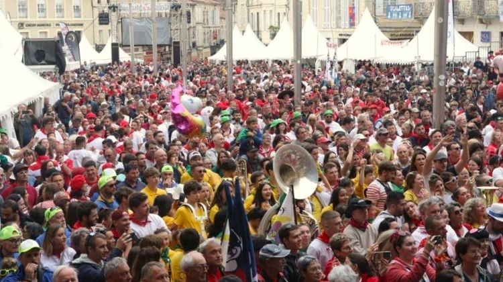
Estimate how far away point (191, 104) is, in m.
15.656
